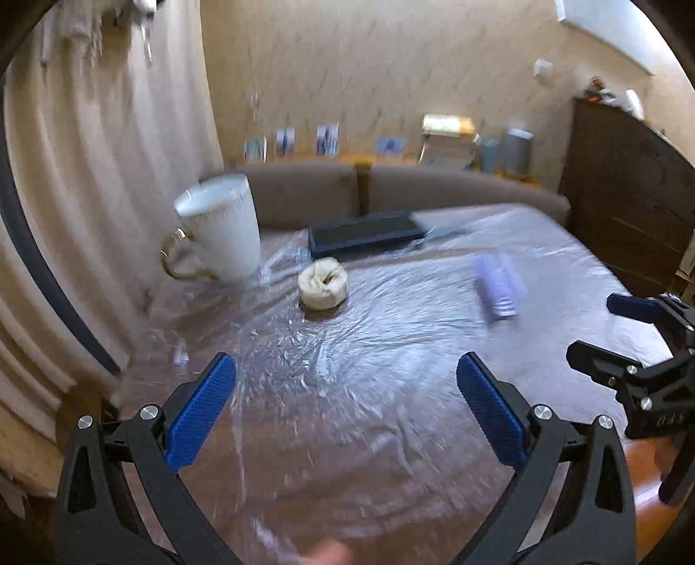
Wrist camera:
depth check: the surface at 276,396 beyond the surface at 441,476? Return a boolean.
true

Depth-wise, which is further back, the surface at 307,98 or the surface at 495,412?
surface at 307,98

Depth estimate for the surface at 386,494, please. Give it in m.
0.140

